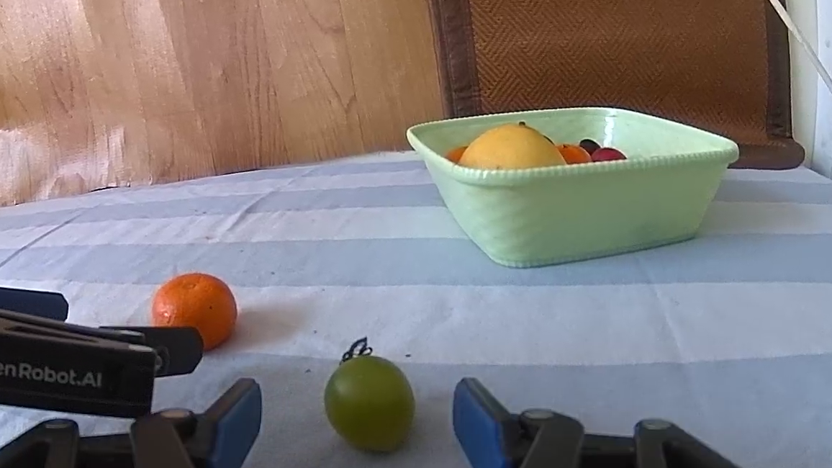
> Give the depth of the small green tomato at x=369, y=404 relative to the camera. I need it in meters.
about 0.157 meters
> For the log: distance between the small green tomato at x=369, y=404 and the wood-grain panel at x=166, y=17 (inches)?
about 21.9 inches
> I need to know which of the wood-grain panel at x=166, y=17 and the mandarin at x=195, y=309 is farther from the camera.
the wood-grain panel
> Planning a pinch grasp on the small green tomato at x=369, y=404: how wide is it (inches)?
about 1.2 inches
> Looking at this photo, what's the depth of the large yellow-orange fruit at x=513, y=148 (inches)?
about 10.1 inches
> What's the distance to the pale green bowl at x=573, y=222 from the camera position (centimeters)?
about 24.0 centimeters
